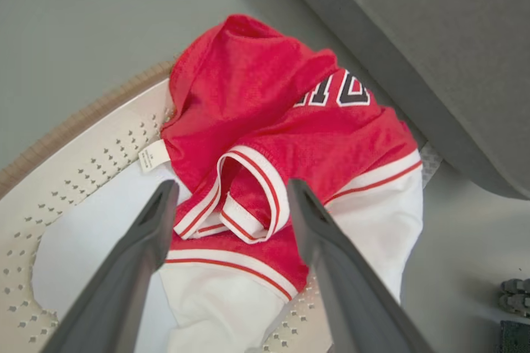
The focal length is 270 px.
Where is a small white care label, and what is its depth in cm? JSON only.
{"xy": [153, 155], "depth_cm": 26.1}
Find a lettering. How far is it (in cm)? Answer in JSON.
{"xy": [353, 100], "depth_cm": 20.4}
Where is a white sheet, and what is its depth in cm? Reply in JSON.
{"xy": [93, 220], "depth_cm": 24.3}
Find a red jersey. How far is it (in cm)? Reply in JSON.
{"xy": [260, 93], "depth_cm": 21.3}
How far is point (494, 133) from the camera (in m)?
0.296
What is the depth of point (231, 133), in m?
0.235
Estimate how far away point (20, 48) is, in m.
0.328
